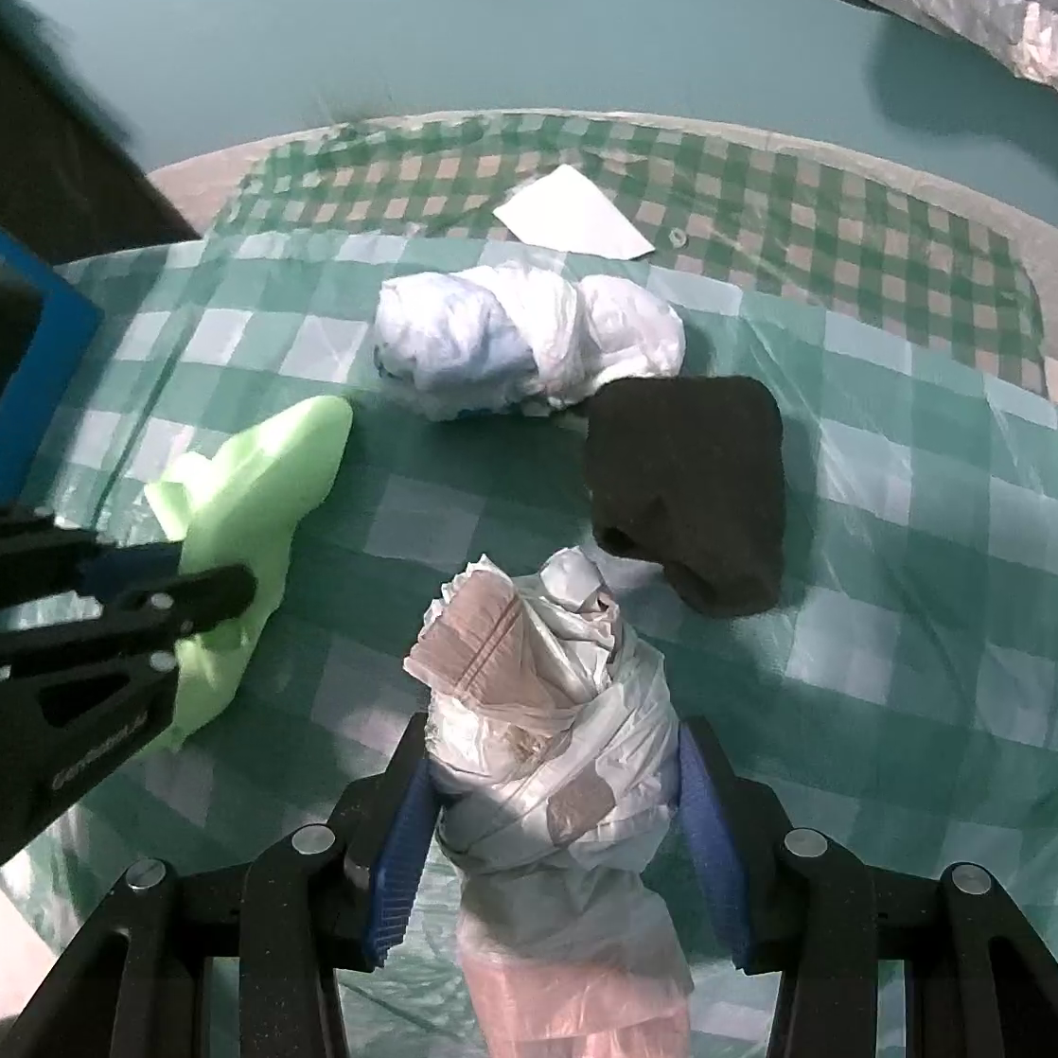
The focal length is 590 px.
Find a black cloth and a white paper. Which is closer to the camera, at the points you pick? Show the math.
Black cloth: pixel (679, 456), depth ≈ 13.1 cm
White paper: pixel (564, 213), depth ≈ 57.5 cm
Compare the depths: 13.1 < 57.5
Answer: black cloth
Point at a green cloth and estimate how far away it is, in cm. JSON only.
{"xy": [238, 502], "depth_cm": 16.4}
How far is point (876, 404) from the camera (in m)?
0.172
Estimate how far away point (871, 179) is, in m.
0.520
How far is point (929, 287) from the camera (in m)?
0.511
